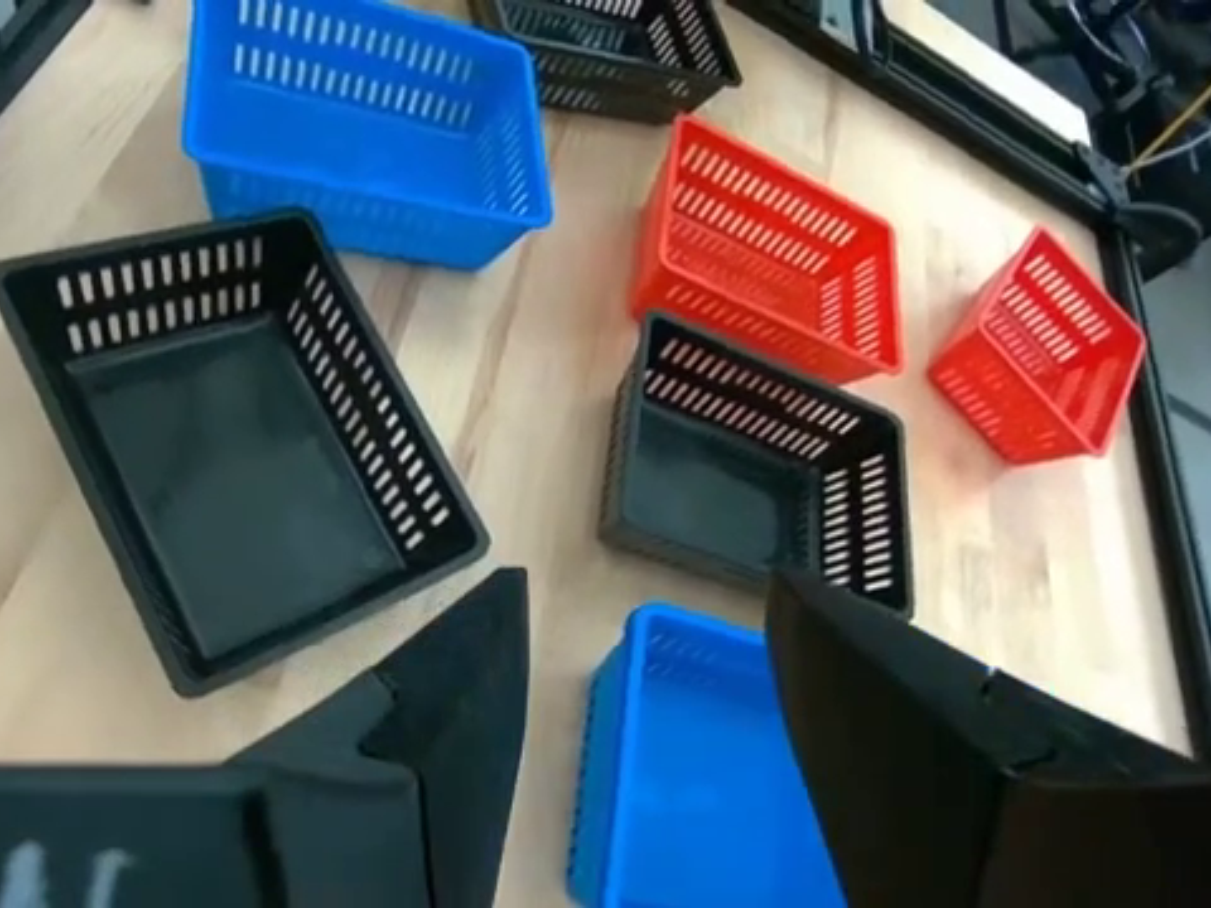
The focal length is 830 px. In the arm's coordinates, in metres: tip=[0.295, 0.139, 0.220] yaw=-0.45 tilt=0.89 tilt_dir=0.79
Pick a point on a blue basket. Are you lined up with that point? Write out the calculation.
Blue basket: at (359, 102)
Where the gripper would land, going straight down: (369, 773)
Offset right in the picture ≈ -0.045 m
Offset up in the picture ≈ 0.311 m
Picture right, in the arm's axes = (cos(yaw), sin(yaw)) = (cos(-0.45), sin(-0.45)) = (0.900, -0.435)
Picture up, in the arm's axes = (-sin(yaw), cos(yaw)) = (0.435, 0.900)
Move = offset right × picture right + offset up × picture up = -0.045 × (0.900, -0.435) + 0.311 × (0.435, 0.900) = (0.095, 0.299) m
Goal = tip + move = (0.295, 0.139) + (0.095, 0.299) = (0.390, 0.438) m
Distance to move = √(0.095² + 0.299²) = 0.314 m
Lined up (within 0.02 m)? 0.314 ≥ 0.02, so no
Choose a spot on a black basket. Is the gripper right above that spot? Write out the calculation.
Black basket: at (753, 470)
Where the gripper would land, going straight down: (369, 773)
Offset right in the picture ≈ 0.183 m
Offset up in the picture ≈ 0.159 m
Picture right, in the arm's axes = (cos(yaw), sin(yaw)) = (cos(-0.45), sin(-0.45)) = (0.900, -0.435)
Picture up, in the arm's axes = (-sin(yaw), cos(yaw)) = (0.435, 0.900)
Move = offset right × picture right + offset up × picture up = 0.183 × (0.900, -0.435) + 0.159 × (0.435, 0.900) = (0.234, 0.063) m
Goal = tip + move = (0.295, 0.139) + (0.234, 0.063) = (0.529, 0.202) m
Distance to move = √(0.234² + 0.063²) = 0.242 m
Lined up (within 0.02 m)? 0.242 ≥ 0.02, so no
